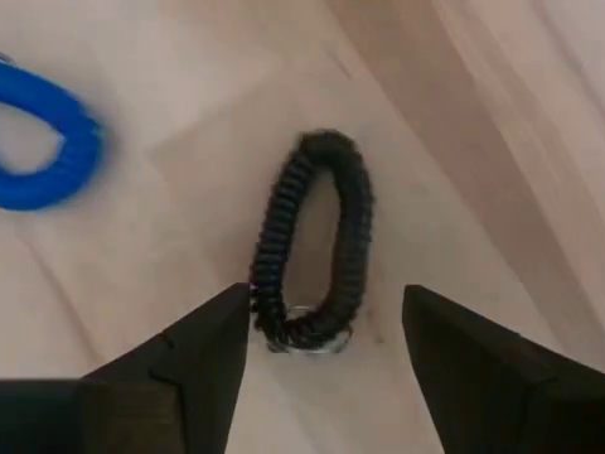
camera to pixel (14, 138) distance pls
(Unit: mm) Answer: about 122 millimeters
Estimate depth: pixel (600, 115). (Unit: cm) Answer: about 11.3 centimeters
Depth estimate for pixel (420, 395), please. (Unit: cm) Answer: about 12.1 centimeters
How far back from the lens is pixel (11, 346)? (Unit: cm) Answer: about 12.7 centimeters
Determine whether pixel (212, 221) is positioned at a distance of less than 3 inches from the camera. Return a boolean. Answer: false
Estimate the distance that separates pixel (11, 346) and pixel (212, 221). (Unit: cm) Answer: about 7.8 centimeters
